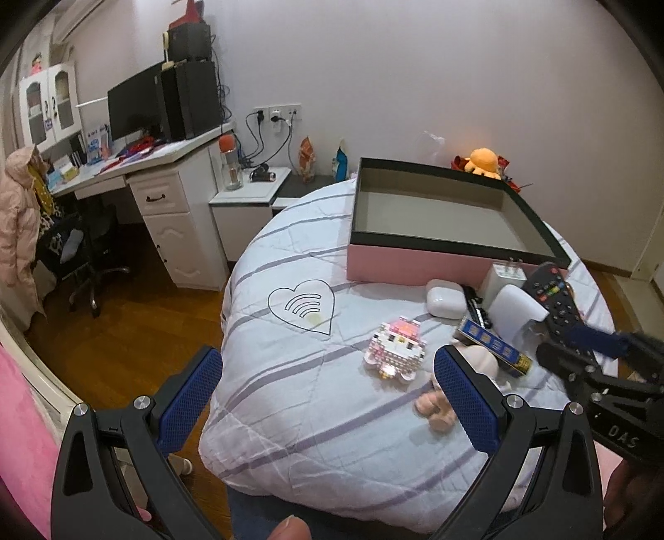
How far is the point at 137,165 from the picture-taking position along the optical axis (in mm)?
753

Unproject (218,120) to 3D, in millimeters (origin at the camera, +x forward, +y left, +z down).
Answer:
(1017, 530, -751)

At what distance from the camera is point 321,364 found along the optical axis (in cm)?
19.6

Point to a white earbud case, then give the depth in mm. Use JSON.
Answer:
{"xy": [445, 296], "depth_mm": 227}

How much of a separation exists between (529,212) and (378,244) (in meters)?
0.281

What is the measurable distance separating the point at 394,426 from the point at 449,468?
0.182 feet

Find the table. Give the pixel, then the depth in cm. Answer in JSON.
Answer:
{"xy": [299, 332], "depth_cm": 21.8}

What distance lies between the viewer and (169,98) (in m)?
0.738

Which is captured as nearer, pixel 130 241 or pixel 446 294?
pixel 446 294

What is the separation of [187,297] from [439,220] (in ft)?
4.155

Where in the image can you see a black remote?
[553, 296]

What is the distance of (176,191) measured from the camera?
32.98 inches

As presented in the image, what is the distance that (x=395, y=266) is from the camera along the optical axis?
24.9cm

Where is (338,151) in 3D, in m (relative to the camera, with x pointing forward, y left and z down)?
(1.046, -0.058, -0.539)

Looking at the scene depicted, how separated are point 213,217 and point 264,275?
0.985 m

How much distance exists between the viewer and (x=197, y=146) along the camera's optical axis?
2.853 feet

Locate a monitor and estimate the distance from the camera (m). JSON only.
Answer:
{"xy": [137, 107], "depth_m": 0.899}

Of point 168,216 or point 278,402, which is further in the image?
point 168,216

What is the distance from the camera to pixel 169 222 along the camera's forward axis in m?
0.941

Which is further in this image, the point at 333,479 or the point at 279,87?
the point at 279,87

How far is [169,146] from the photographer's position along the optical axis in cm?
84.2

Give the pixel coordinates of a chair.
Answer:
(79,254)
